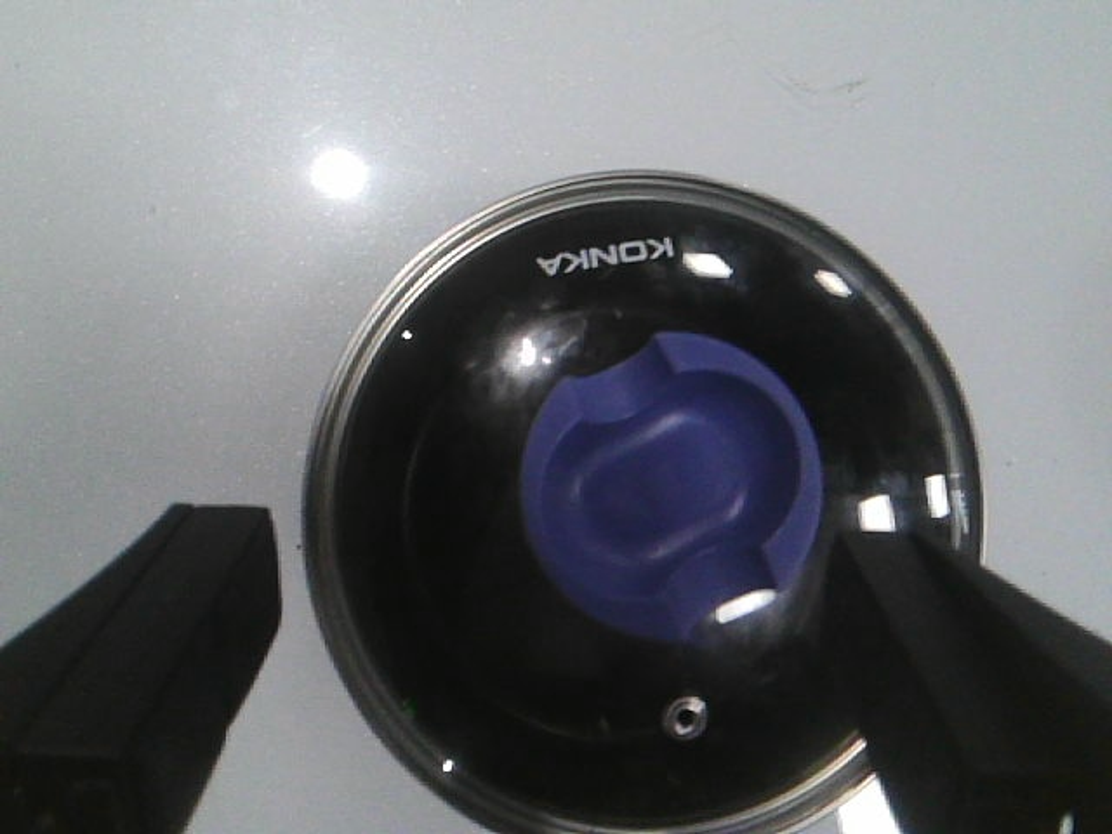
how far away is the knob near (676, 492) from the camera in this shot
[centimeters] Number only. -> 17.4
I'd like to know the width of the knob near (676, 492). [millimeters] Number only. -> 61
